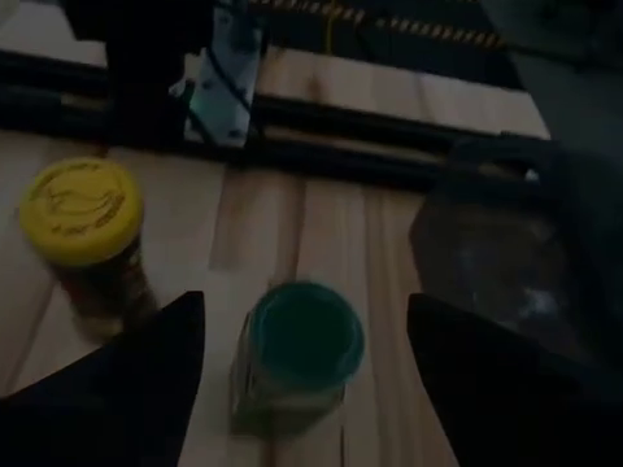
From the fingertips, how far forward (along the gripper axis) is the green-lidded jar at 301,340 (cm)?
About 3.8 cm.
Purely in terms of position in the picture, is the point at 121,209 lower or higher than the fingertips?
The point at 121,209 is higher in the picture.
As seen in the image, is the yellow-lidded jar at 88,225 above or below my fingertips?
In the image, the yellow-lidded jar at 88,225 is above the fingertips.
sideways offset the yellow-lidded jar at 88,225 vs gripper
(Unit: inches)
Something like 3.3 in left.
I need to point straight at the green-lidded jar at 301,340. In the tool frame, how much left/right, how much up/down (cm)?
Move 0.1 cm right and 3.6 cm down.
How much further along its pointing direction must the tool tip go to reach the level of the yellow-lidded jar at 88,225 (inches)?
2.5 in from the fingertips.
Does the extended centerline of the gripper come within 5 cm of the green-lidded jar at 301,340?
yes
